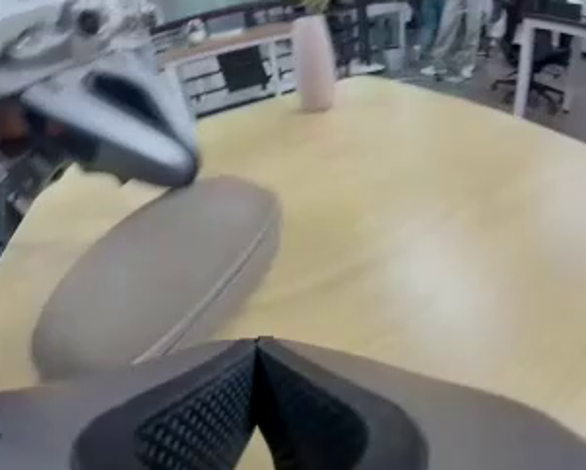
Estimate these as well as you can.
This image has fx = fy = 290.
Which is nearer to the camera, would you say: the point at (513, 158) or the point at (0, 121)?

the point at (0, 121)

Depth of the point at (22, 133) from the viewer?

13 centimetres

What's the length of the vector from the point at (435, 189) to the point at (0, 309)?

39 centimetres

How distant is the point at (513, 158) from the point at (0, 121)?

41 centimetres

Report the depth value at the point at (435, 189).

23 centimetres

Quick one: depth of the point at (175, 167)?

15 centimetres

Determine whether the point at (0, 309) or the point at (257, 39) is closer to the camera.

the point at (0, 309)

